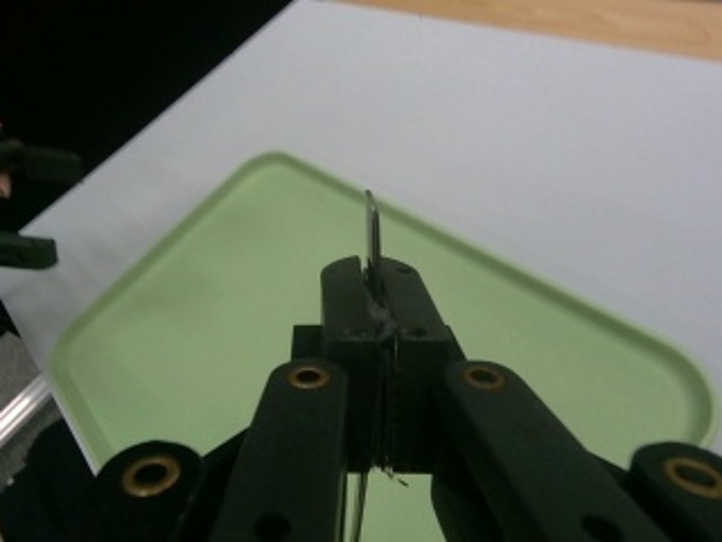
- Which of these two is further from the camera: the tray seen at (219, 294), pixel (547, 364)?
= tray seen at (219, 294)
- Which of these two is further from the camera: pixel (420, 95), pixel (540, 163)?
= pixel (420, 95)
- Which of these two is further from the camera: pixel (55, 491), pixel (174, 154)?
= pixel (174, 154)
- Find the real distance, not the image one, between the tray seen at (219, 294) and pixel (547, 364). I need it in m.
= 0.238
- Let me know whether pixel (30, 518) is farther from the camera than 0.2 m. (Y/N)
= Y.
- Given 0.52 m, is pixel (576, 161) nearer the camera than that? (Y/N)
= Y.
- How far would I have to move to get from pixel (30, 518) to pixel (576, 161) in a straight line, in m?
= 0.514
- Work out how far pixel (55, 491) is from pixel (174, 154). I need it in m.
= 0.338
